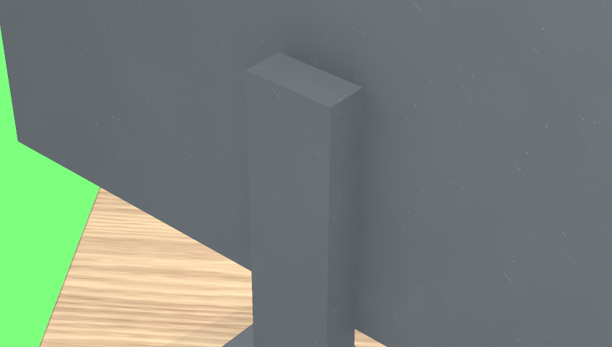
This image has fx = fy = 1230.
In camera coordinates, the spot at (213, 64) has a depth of 68 centimeters.
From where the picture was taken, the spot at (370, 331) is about 69 centimeters away.
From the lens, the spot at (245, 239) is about 73 centimeters away.
